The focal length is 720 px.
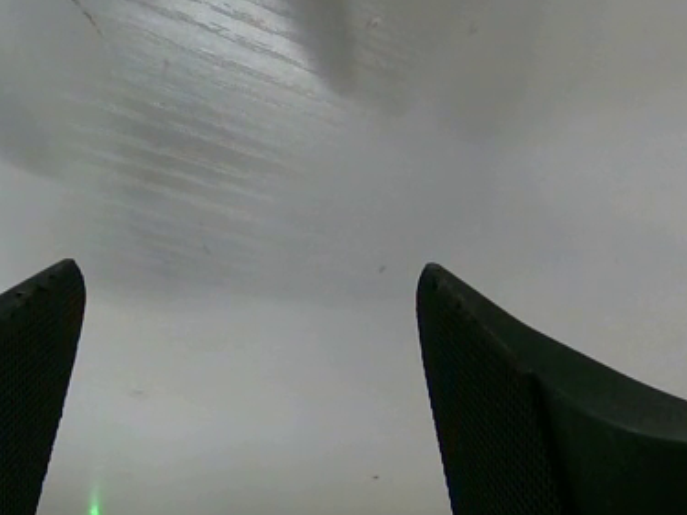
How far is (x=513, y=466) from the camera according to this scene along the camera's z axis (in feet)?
0.304

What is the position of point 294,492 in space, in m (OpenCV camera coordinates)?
(-0.022, 0.101, 0.321)

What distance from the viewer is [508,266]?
0.728 feet

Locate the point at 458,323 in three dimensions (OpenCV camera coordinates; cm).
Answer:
(1.8, 1.0, 11.7)

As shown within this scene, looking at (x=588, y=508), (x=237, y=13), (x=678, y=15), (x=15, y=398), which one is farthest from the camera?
(x=678, y=15)

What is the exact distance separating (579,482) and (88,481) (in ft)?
0.768

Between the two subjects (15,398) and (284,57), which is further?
(284,57)

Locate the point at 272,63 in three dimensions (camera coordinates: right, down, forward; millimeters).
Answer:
(-14, -39, 141)

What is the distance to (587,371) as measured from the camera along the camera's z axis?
0.313ft

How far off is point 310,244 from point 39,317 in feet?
0.279

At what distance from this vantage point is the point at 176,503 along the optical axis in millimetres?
301

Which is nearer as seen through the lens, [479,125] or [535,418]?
[535,418]

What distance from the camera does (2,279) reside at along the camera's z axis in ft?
0.561

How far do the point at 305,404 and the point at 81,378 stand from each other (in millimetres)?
81

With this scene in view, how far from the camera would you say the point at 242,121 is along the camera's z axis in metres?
0.151

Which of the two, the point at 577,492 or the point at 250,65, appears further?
the point at 250,65

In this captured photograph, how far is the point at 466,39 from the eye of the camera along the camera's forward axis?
150 millimetres

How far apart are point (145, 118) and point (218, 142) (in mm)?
17

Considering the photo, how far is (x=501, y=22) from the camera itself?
0.149m

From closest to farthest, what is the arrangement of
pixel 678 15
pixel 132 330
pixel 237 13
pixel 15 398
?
1. pixel 15 398
2. pixel 237 13
3. pixel 678 15
4. pixel 132 330

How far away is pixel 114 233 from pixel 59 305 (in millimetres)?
42

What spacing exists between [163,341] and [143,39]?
10.3 centimetres

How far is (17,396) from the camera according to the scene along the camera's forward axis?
0.109 metres
